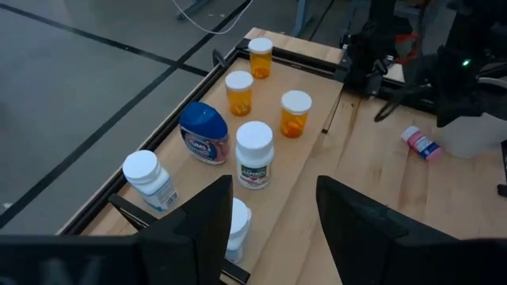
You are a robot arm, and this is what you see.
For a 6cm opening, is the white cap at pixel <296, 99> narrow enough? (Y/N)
Y
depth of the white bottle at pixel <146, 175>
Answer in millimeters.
The depth is 285mm.
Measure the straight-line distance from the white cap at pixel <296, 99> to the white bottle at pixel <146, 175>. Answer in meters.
roughly 0.229m
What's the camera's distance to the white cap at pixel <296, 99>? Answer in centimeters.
38.0cm, roughly.
